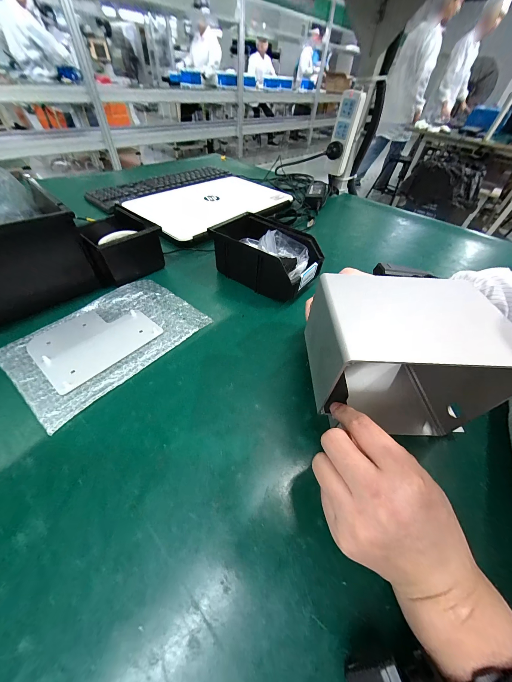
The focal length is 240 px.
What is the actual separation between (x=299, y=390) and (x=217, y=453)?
0.385 feet

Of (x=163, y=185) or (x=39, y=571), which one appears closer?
(x=39, y=571)

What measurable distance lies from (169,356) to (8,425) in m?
0.169

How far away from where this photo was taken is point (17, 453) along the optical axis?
0.741ft

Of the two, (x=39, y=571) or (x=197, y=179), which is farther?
(x=197, y=179)

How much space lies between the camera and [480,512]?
21.6cm

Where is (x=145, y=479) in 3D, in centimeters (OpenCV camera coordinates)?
(-10.2, 12.9, 22.0)

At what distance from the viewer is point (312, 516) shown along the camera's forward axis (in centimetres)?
20.7

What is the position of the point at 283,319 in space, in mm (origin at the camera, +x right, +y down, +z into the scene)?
(42, -33, 367)

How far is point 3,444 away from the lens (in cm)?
23.2

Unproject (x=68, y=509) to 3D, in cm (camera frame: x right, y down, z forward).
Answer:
(-16.1, 14.5, 20.4)

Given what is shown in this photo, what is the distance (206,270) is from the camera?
0.439m

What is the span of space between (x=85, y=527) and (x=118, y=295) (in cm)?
29.0

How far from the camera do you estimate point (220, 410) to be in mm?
267

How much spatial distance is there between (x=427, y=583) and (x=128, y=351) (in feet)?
1.120

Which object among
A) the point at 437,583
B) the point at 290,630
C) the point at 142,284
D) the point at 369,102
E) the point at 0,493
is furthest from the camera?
the point at 369,102

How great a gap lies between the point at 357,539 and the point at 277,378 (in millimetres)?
174

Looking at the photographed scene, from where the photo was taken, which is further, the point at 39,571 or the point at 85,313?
the point at 85,313

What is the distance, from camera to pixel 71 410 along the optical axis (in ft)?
0.824

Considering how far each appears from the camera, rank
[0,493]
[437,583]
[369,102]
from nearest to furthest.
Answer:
[437,583] < [0,493] < [369,102]

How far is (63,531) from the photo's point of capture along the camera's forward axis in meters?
0.194

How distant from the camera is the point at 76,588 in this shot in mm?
173

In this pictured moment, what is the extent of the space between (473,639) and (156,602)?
194 millimetres
